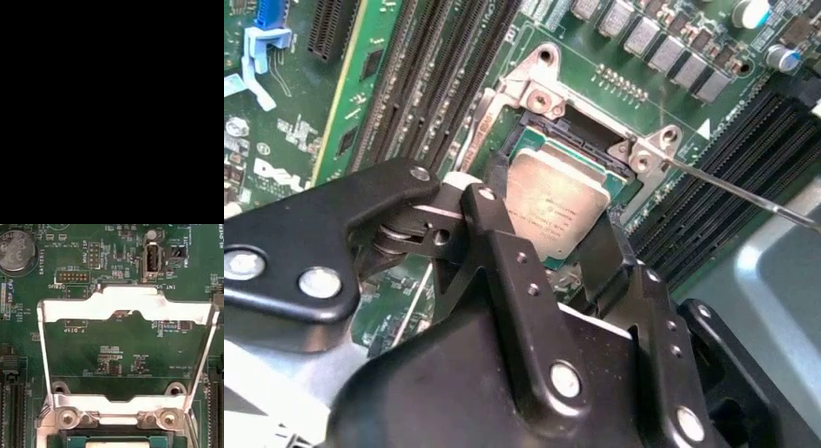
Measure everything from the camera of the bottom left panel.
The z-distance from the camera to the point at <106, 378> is 16.5 cm.
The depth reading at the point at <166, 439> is 15.6 cm.
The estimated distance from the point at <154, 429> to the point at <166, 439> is 0.7 cm.
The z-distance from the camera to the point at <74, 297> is 16.8 cm.
